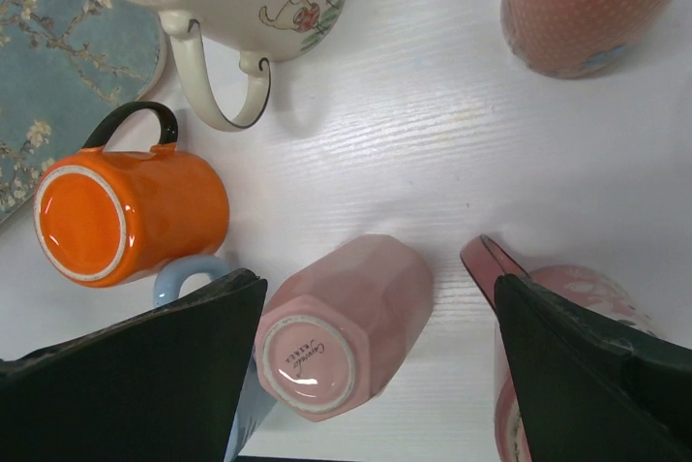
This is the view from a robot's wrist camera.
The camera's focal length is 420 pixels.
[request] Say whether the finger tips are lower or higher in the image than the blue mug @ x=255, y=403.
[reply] higher
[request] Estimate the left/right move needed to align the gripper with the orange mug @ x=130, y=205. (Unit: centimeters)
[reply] 14.4 centimeters left
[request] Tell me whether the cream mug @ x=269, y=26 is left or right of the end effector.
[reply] left
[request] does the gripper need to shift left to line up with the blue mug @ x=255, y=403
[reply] yes
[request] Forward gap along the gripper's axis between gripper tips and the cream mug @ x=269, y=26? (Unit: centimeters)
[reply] roughly 15.2 centimeters
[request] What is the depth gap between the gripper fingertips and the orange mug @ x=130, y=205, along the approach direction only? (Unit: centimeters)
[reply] roughly 8.0 centimeters
